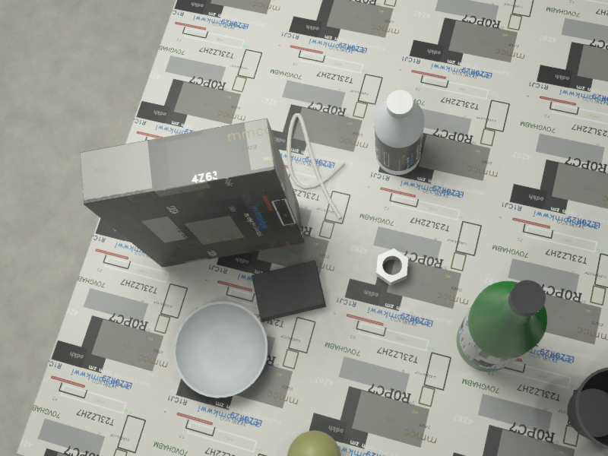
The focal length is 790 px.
Of the surface at (259,175) and the nut at pixel (391,256), the more remote from the camera is the nut at pixel (391,256).
The camera sees the box at pixel (195,193) at a depth of 80.0 cm.
In camera coordinates, the surface at (210,318) has a depth of 101.5 cm.
The camera sees the surface at (147,265) at a depth of 105.7 cm.
The camera sees the surface at (521,187) at a depth of 103.4 cm.
The segment joining the box at pixel (195,193) and the surface at (158,245) has a length of 17.5 cm.
The distance separating the nut at pixel (391,256) and the surface at (521,187) is roughly 19.7 cm.
